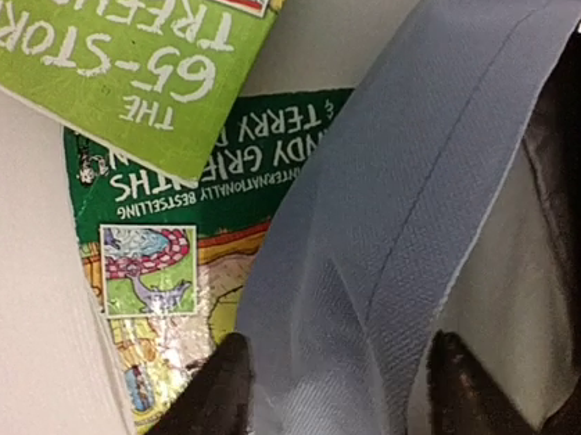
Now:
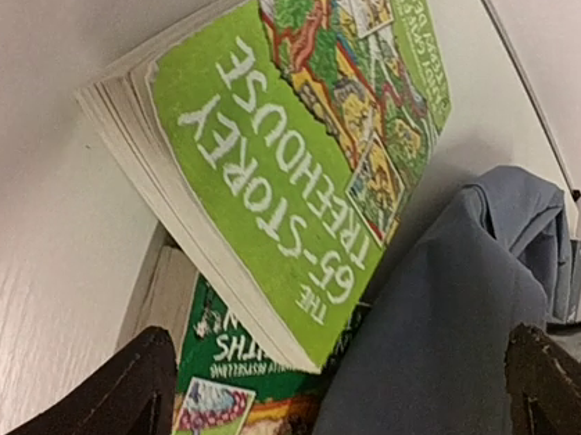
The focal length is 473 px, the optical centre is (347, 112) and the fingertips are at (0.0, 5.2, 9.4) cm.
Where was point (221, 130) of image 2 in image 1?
out of view
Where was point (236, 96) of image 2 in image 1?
out of view
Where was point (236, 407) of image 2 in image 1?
[175, 247]
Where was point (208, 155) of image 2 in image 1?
out of view
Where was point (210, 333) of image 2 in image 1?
[97, 177]
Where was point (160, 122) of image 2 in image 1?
out of view
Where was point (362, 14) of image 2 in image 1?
out of view
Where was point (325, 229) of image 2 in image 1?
[142, 30]
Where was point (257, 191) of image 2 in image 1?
[35, 36]
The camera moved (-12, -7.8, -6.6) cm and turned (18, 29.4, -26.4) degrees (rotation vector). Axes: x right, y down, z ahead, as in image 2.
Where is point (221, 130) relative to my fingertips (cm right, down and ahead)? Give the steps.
Match in image 1: out of view, so can't triangulate
Estimated depth ≈ 13.7 cm
Right of the camera ≈ -3.8 cm
Down from the camera ≈ 0.5 cm
Offset = (right, down, depth) − fingertips = (-3.8, 0.5, 13.7) − (0.0, 5.2, 9.4) = (-3.8, -4.7, 4.3) cm
Between the fingers? no
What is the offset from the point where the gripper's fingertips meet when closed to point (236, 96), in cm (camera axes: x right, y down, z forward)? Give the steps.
Match in image 1: out of view, so can't triangulate
Estimated depth ≈ 14.3 cm
Right of the camera = (x − centre x) × depth ÷ focal length = (236 − 347) × 14.3 ÷ 473 = -3.4 cm
Down from the camera = (y − centre y) × depth ÷ focal length = (96 − 112) × 14.3 ÷ 473 = -0.5 cm
Offset = (right, down, depth) − fingertips = (-3.4, -0.5, 14.3) − (0.0, 5.2, 9.4) = (-3.4, -5.7, 4.9) cm
Between the fingers? no
